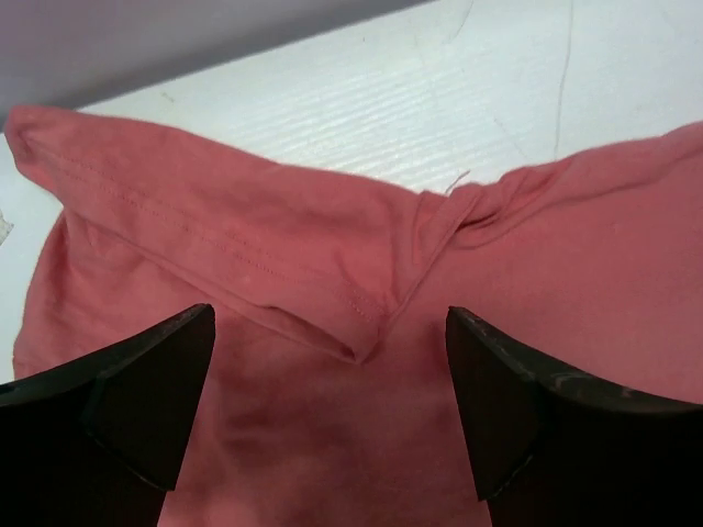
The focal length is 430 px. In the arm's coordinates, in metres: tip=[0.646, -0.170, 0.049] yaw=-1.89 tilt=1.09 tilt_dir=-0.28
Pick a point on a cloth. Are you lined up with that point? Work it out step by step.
Cloth: pixel (331, 273)
Going straight down, the gripper lands at: (336, 322)
Error right in the image ≈ -0.002 m
Error up in the image ≈ 0.020 m
Image right, in the arm's axes = (cos(yaw), sin(yaw)) = (cos(-1.89), sin(-1.89)) = (-0.314, -0.949)
Image up, in the arm's axes = (-sin(yaw), cos(yaw)) = (0.949, -0.314)
Move = error right × image right + error up × image up = -0.002 × (-0.314, -0.949) + 0.020 × (0.949, -0.314) = (0.020, -0.004) m
Target = tip + move = (0.646, -0.170) + (0.020, -0.004) = (0.666, -0.174) m
Length of the move = √(0.020² + (-0.004)²) = 0.02040 m
Lined up (within 0.02 m)? 0.02040 ≥ 0.02, so no
